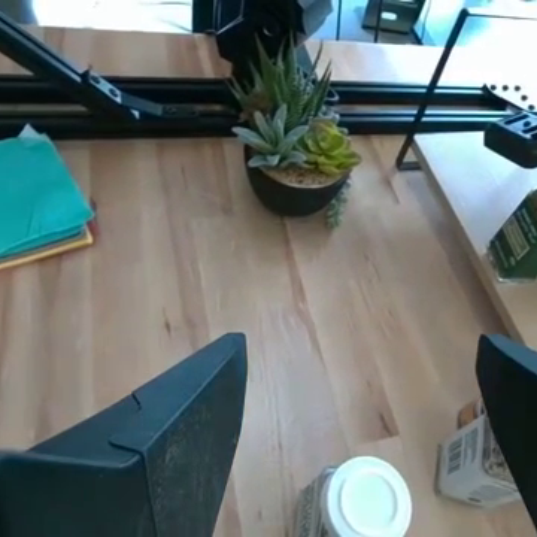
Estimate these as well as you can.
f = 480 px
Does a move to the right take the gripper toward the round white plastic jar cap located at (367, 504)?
Yes.
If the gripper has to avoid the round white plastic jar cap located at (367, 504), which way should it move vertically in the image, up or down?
Up.
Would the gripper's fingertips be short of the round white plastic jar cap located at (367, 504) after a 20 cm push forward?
No.
